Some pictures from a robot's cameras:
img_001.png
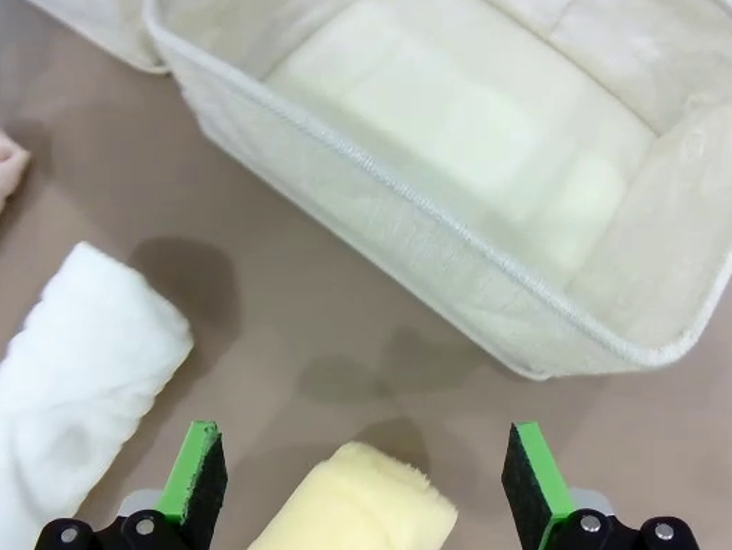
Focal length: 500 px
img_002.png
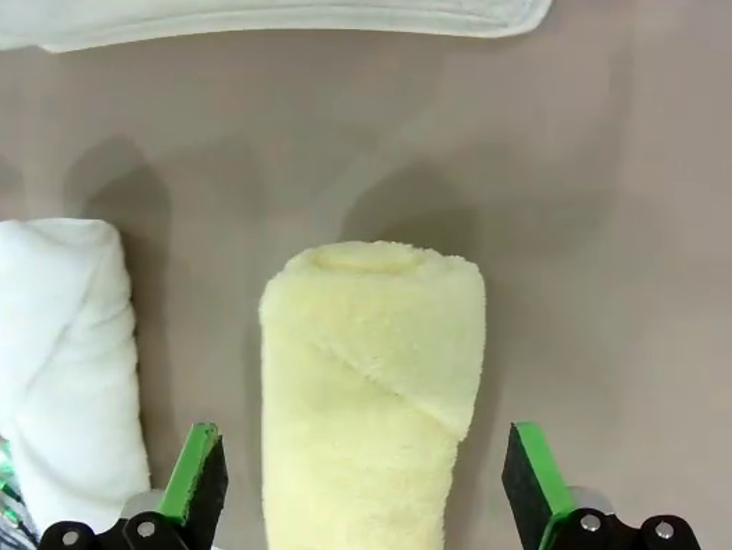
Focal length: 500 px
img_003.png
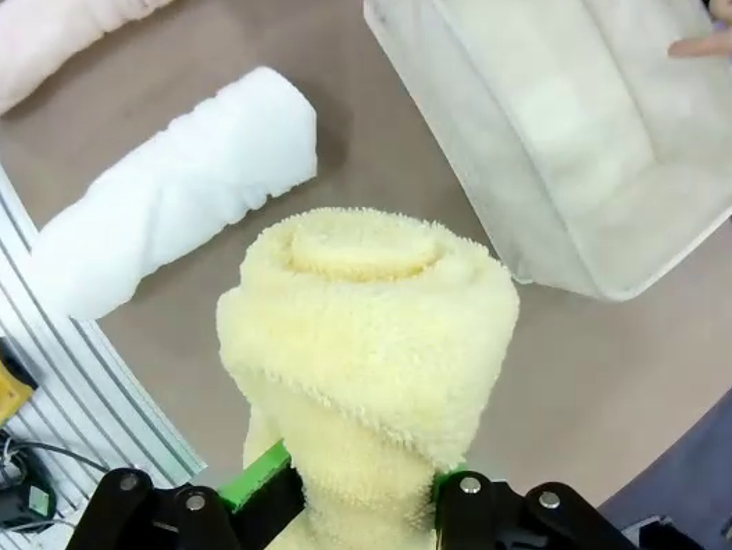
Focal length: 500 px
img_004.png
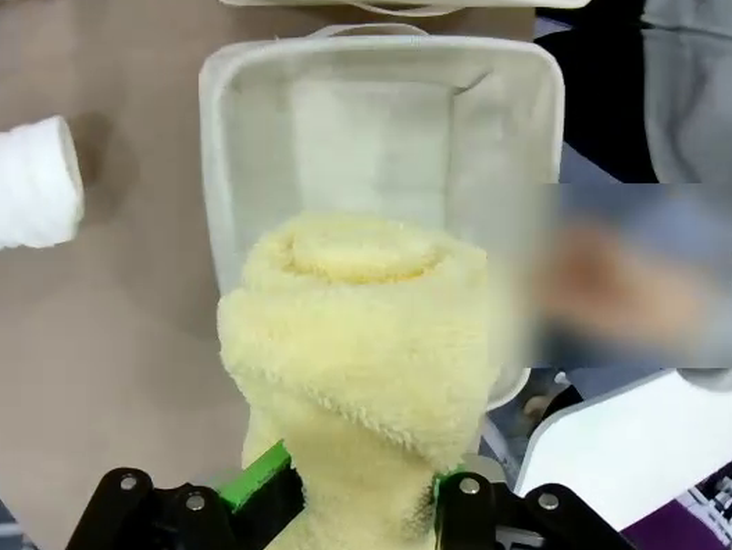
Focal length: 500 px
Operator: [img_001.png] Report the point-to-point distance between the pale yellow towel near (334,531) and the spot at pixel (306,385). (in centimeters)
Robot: Approx. 9.5 cm.
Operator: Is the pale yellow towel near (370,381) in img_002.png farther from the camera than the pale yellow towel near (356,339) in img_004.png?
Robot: Yes.
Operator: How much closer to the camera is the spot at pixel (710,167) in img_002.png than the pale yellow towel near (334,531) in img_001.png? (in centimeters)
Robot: 4.7 cm.
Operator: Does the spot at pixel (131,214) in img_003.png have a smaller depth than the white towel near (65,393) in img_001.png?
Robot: No.
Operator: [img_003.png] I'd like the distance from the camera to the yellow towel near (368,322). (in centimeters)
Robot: Approx. 10.3 cm.
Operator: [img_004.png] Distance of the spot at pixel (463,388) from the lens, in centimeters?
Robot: Approx. 10.7 cm.
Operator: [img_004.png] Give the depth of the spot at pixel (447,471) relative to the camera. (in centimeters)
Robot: Approx. 11.1 cm.
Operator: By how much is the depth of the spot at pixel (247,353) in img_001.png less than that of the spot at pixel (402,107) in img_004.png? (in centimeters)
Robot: 10.4 cm.
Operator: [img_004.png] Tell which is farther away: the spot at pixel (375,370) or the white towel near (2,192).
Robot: The white towel near (2,192).
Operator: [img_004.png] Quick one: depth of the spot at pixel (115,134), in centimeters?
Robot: Approx. 32.6 cm.
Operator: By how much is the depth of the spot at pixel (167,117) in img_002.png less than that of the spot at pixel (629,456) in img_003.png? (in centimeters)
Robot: 25.7 cm.
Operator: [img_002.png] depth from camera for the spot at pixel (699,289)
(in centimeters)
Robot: Approx. 17.5 cm.
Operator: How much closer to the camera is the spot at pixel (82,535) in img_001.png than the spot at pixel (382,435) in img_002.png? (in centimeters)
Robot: 7.8 cm.
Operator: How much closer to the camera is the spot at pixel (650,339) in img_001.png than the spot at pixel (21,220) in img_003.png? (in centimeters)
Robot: 27.5 cm.
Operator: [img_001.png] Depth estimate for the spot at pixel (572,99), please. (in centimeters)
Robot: Approx. 31.3 cm.
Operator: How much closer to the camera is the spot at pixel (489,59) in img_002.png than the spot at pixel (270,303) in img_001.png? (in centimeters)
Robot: 11.4 cm.
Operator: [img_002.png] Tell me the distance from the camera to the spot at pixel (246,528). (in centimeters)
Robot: Approx. 28.5 cm.
